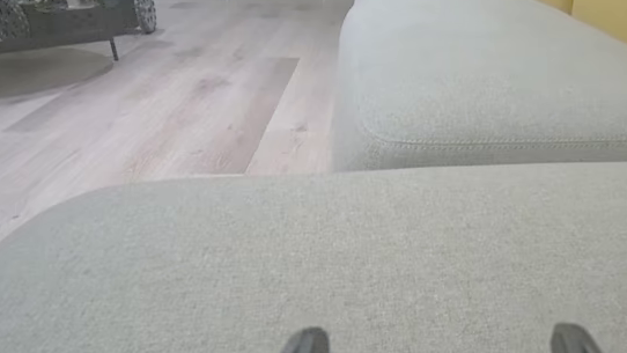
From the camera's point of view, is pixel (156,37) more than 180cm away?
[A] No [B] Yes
B
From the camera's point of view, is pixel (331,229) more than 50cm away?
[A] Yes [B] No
B
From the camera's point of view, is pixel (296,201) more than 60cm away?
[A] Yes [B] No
B
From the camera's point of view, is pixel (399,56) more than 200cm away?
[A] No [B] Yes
A
